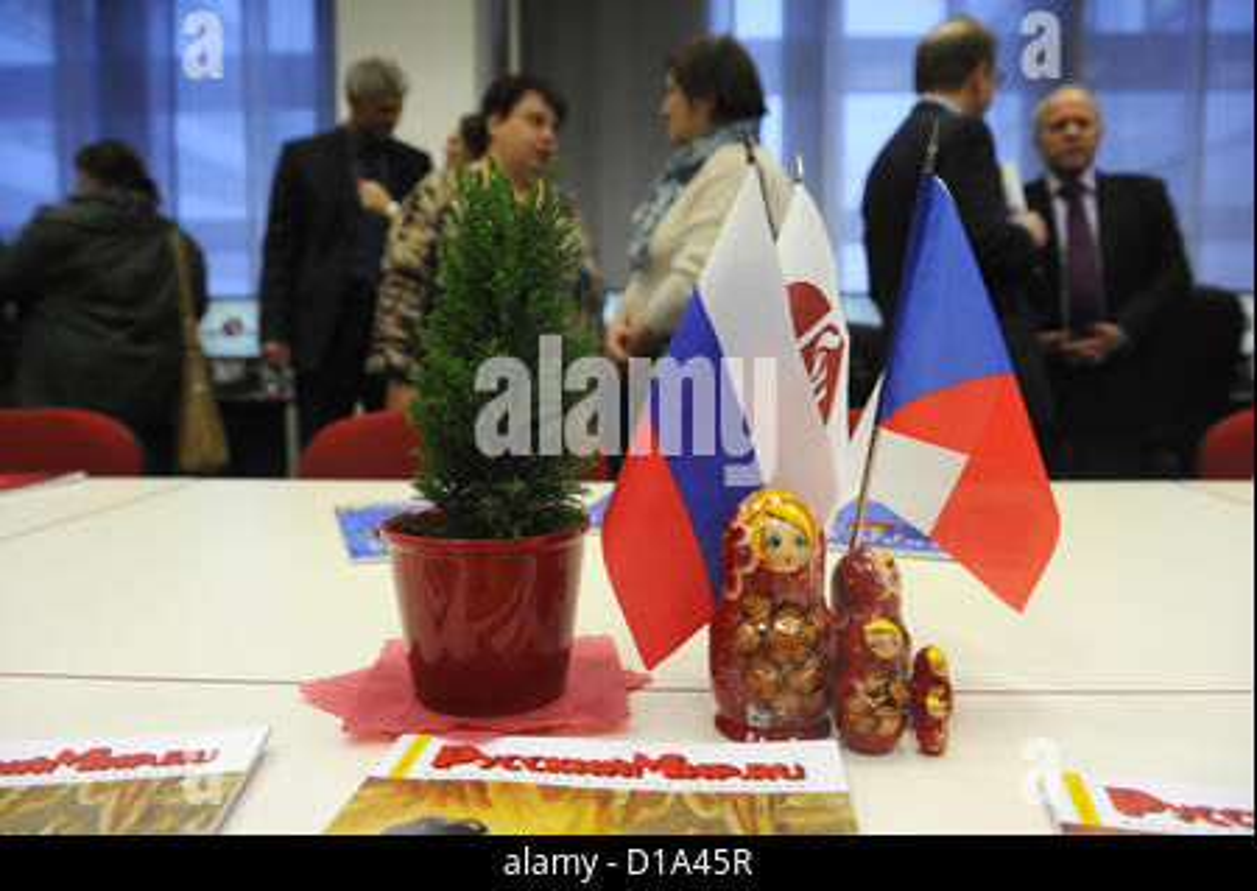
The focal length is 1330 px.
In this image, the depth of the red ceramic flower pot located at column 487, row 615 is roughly 0.642 meters.
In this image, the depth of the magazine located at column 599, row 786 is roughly 0.583 meters.
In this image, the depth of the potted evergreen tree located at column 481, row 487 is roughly 0.639 meters.
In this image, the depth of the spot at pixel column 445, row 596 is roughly 0.641 meters.
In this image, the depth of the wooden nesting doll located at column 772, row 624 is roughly 0.619 meters.
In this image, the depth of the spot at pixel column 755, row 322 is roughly 0.665 meters.
